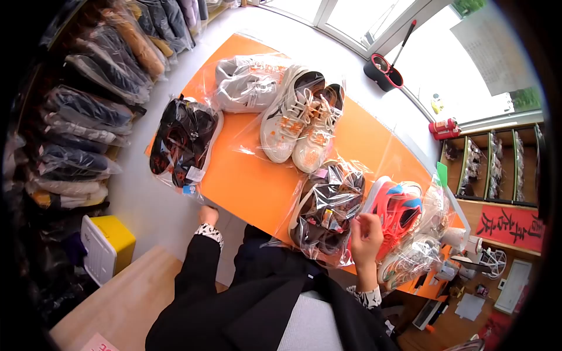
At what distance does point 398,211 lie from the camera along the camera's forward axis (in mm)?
466

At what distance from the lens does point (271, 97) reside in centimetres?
49.4

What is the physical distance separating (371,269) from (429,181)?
0.68 m

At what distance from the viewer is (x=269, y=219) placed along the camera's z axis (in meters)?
0.70

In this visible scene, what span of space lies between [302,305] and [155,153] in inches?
22.69

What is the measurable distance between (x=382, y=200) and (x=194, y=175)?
0.58 meters

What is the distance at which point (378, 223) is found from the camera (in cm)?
32.3

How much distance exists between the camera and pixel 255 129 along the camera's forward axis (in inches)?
20.71

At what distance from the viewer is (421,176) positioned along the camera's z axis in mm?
670

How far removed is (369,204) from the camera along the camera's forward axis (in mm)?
523

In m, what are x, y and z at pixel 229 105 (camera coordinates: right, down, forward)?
(-0.141, -0.217, 0.486)

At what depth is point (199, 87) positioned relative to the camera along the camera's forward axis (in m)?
0.50

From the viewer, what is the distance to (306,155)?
50.5 cm

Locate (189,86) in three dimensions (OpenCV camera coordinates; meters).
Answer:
(-0.326, -0.344, 0.540)

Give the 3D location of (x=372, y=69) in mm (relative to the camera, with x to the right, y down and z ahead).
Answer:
(963, -1113, 1381)
